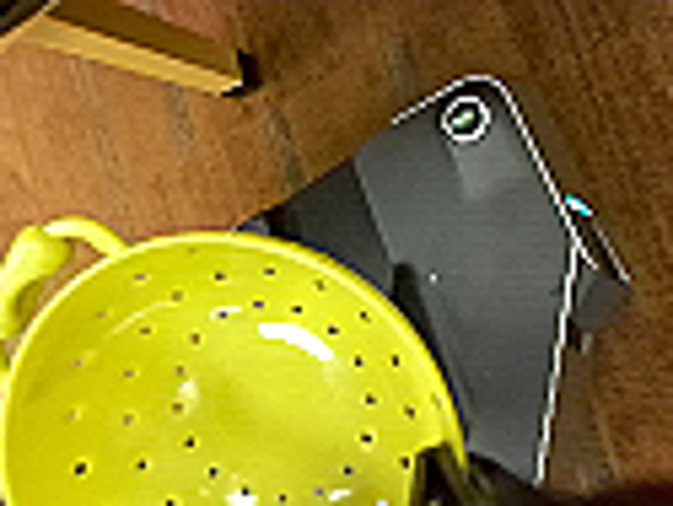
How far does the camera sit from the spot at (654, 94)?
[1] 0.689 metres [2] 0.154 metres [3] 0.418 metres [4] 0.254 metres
[1] 0.689 metres
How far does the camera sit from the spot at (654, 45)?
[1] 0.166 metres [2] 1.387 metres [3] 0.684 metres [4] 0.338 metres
[3] 0.684 metres
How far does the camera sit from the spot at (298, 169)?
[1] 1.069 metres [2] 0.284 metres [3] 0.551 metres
[1] 1.069 metres
